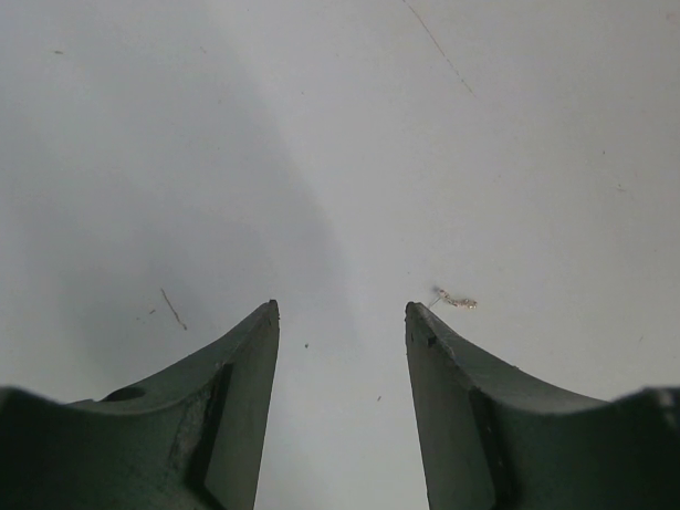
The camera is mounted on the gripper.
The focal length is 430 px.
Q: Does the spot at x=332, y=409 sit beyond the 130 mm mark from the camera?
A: Yes.
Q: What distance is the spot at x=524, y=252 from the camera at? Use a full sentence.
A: The spot at x=524, y=252 has a depth from the camera of 251 mm.
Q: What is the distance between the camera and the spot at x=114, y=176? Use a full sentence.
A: Seen from the camera, the spot at x=114, y=176 lies at a depth of 230 mm.
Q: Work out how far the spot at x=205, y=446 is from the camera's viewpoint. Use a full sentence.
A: The camera is separated from the spot at x=205, y=446 by 74 mm.
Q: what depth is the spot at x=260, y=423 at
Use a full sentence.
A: The spot at x=260, y=423 has a depth from the camera of 119 mm.
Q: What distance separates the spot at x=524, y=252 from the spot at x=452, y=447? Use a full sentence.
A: From the spot at x=524, y=252 to the spot at x=452, y=447 it is 189 mm.
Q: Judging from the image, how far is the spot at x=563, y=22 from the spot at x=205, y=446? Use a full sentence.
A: From the spot at x=563, y=22 to the spot at x=205, y=446 it is 288 mm.
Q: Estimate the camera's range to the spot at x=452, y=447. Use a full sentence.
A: In this image, the depth of the spot at x=452, y=447 is roughly 87 mm.
